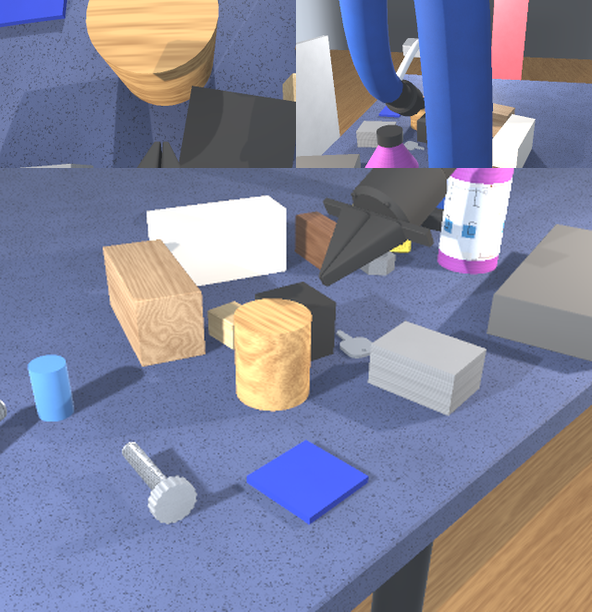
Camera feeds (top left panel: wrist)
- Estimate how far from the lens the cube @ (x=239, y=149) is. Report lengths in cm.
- Looks like 13.4 centimetres.
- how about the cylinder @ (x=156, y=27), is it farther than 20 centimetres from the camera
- nope
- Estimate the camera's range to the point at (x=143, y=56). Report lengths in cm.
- Close to 13.3 centimetres.
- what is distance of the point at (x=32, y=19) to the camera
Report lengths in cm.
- Approximately 21.9 centimetres.
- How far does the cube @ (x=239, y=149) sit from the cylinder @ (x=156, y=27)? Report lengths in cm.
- They're about 6.2 centimetres apart.
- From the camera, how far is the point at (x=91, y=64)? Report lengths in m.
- The camera is 0.208 metres from the point at (x=91, y=64).
